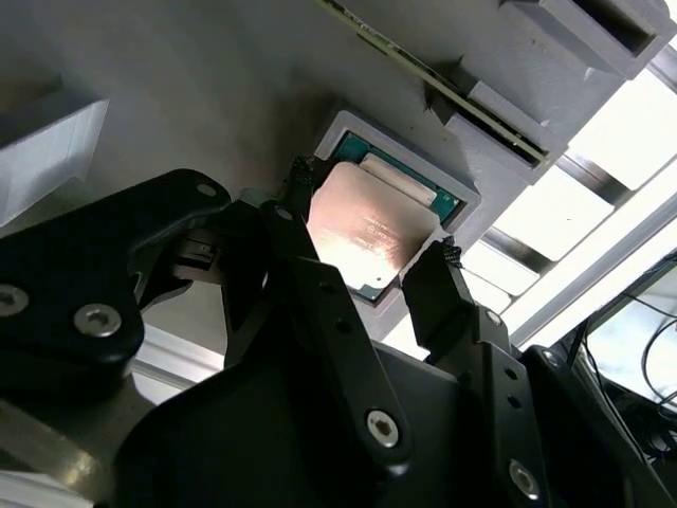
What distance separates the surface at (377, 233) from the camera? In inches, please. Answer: 5.7 in
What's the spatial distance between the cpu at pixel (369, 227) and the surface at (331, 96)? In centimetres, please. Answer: 4.4 cm
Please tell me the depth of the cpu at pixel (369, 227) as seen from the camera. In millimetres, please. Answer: 143 mm
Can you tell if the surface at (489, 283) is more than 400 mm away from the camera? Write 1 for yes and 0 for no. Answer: 0
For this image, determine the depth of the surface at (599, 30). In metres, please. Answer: 0.102 m
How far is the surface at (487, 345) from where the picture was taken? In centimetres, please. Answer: 9.9 cm
